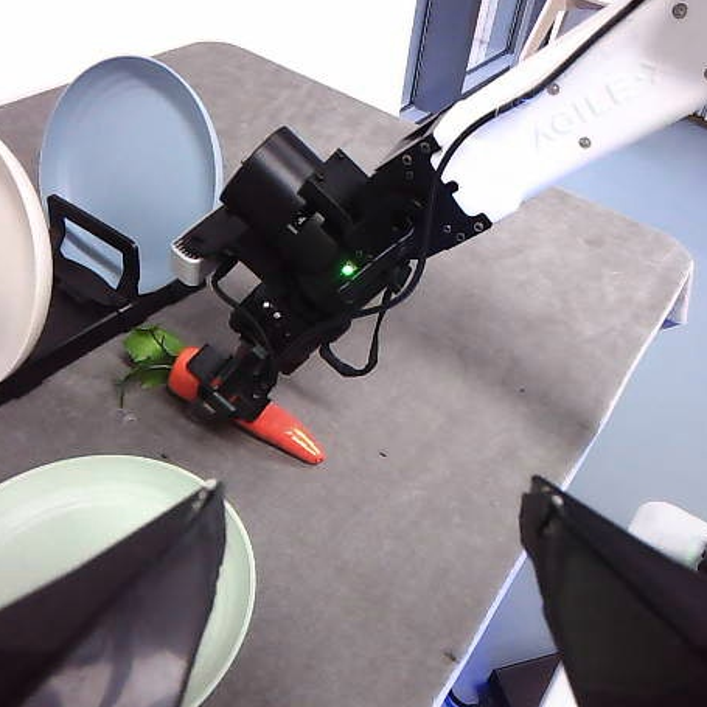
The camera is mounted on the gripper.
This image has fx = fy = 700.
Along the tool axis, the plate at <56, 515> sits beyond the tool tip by 0.29 meters.
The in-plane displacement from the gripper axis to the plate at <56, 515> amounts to 0.21 meters to the left and 0.19 meters down.
